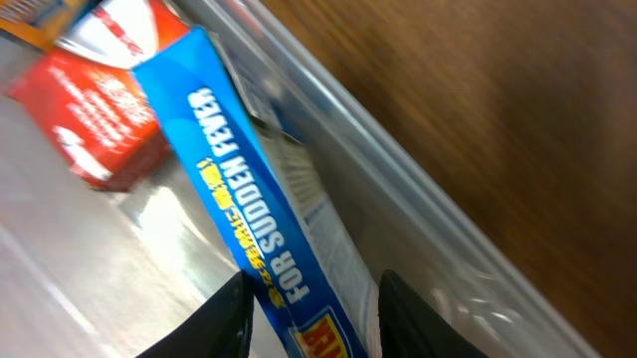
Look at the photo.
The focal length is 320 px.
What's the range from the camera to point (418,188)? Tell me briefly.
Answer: From the lens, point (418,188) is about 19.0 centimetres away.
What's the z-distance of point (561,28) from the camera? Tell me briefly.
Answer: In this image, the depth of point (561,28) is roughly 19.2 centimetres.
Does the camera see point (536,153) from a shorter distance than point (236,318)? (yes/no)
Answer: no
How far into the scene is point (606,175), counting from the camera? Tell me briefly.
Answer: The range from the camera to point (606,175) is 19.0 centimetres.
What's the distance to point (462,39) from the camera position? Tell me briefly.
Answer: Point (462,39) lies at roughly 19.2 centimetres from the camera.
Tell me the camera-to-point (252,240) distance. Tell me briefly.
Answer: Measured from the camera, point (252,240) is 8.3 centimetres away.
